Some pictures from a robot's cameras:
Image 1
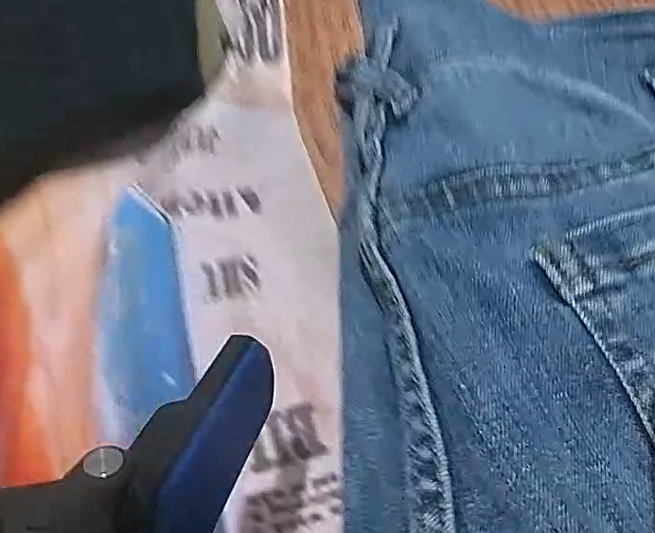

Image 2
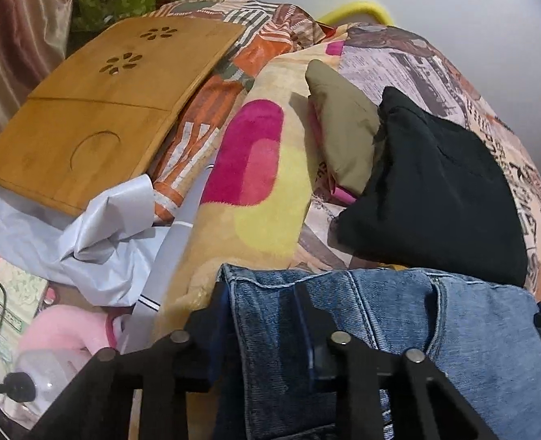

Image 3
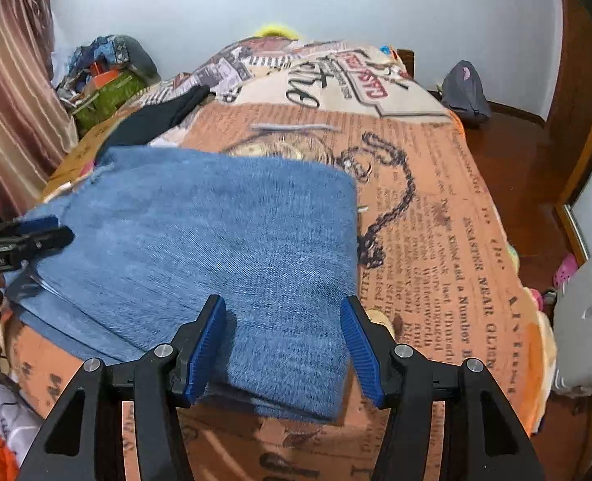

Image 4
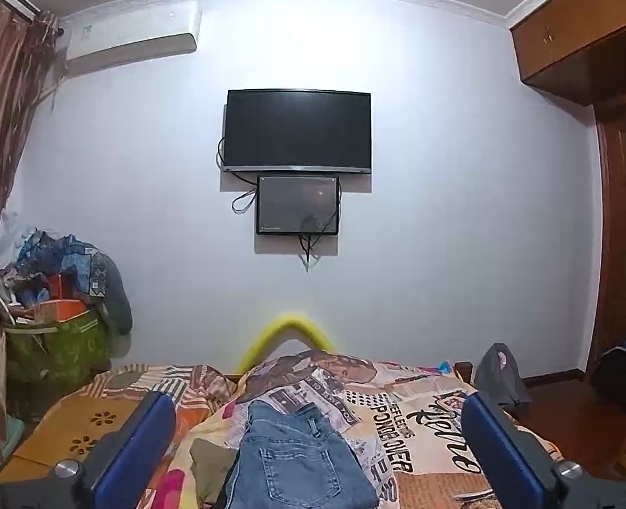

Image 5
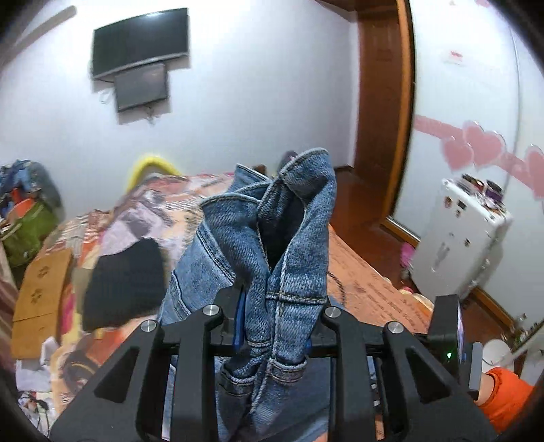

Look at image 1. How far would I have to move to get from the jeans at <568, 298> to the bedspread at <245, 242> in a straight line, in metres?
I'd say 0.122 m.

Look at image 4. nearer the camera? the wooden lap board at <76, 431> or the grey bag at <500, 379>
Should be the wooden lap board.

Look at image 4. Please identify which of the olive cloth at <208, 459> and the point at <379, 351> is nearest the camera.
Closer: the olive cloth at <208, 459>

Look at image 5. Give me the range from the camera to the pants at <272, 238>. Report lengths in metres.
The pants at <272, 238> sits about 0.109 m away.

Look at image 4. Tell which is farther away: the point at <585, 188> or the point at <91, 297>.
It would be the point at <585, 188>.

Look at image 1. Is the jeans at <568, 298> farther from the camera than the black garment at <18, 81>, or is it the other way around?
The black garment, it's more distant.

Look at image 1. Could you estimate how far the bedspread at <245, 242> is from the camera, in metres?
Roughly 0.219 m from the viewpoint.

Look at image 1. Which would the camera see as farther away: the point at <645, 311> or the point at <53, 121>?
The point at <53, 121> is deeper.

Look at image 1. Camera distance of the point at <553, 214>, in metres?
Approximately 0.156 m.

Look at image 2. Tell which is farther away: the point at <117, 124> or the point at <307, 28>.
Probably the point at <307, 28>.

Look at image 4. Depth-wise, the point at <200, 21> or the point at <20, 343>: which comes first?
The point at <20, 343>, it seems.

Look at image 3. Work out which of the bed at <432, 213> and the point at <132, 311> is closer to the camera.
Going with the point at <132, 311>.

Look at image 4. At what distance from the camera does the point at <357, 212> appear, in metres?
About 1.790 m.

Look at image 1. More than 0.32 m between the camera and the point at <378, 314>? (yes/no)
No

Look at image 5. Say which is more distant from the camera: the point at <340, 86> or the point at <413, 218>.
The point at <340, 86>, it's more distant.

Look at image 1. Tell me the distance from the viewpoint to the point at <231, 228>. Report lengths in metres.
Somewhere near 0.222 m.

